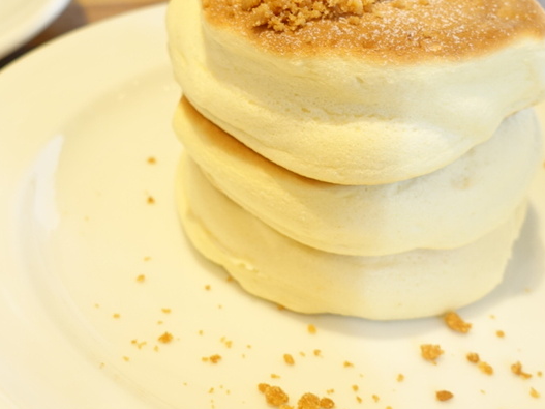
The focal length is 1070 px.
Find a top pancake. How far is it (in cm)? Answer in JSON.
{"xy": [361, 16], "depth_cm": 29.1}
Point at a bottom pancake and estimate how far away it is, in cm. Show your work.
Pixel: (339, 271)
Opposite edges: (183, 229), (493, 288)
Span in the image = √((493 − 183)² + (288 − 229)²) = 316 px
Physical span ≈ 9.5 cm
Depth = focal length × physical span / span in the image = 1070 × 9.5 / 316 = 32.2 cm
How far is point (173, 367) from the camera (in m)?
0.297
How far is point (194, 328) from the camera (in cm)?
31.4
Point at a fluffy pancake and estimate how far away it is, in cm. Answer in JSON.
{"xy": [356, 57], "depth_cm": 28.1}
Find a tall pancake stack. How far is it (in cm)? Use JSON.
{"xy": [358, 96], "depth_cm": 28.5}
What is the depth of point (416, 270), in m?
0.318
